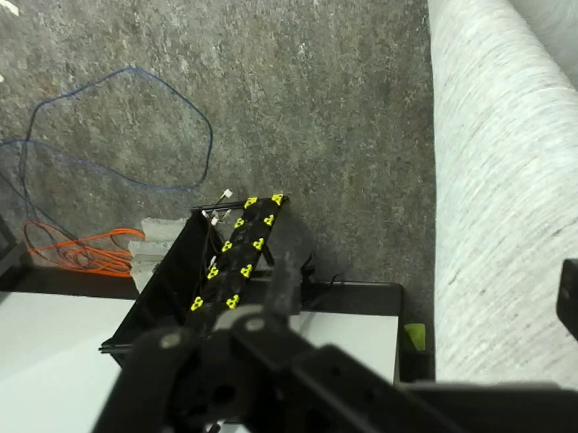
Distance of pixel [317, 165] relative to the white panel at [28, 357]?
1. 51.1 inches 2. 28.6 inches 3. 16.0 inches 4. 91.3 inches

1

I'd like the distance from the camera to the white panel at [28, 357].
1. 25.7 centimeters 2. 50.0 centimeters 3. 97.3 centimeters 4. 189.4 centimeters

4

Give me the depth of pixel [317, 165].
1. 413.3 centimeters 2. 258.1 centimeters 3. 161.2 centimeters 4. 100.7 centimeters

3

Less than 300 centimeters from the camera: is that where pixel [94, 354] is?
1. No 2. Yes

2

